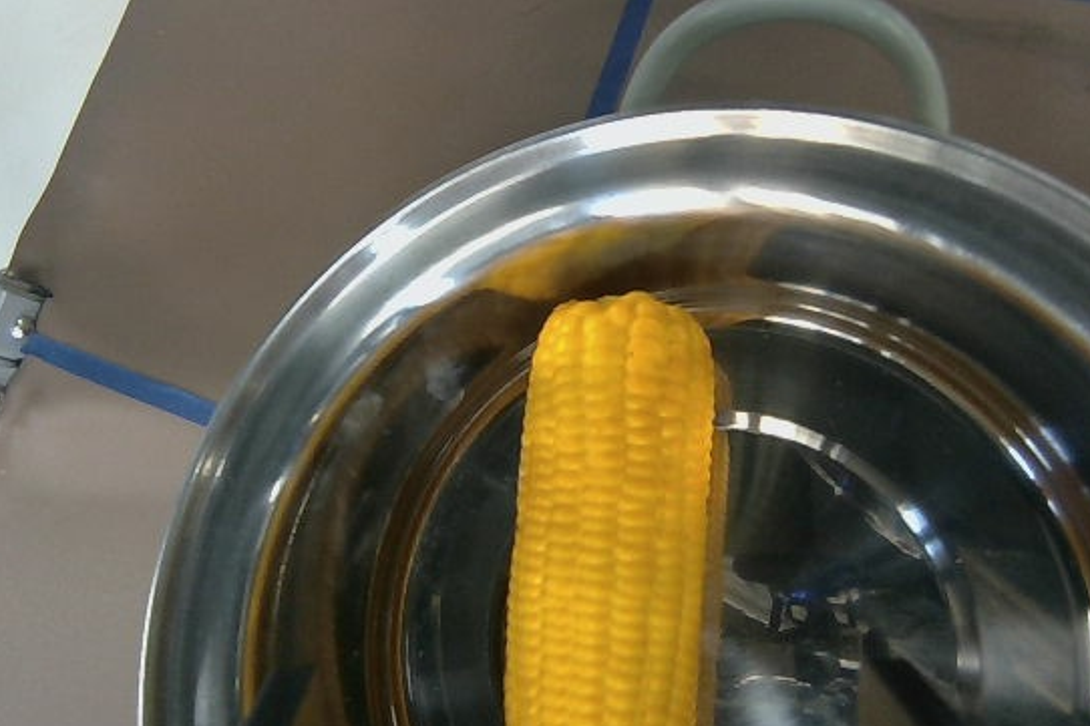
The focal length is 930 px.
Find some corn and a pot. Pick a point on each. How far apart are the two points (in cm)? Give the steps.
Corn: at (618, 423), depth: about 23.1 cm
Pot: at (922, 312), depth: about 22.0 cm
Gap in the image plane: about 7.6 cm
Depth gap = 23.1 - 22.0 = 1.1 cm
Straight-line distance = sqrt(gap in the image plane^2 + depth gap^2) = sqrt(7.6^2 + 1.1^2) = 7.7 cm
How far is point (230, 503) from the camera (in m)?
0.219
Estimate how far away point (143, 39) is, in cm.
42.1
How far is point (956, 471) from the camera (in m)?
0.242
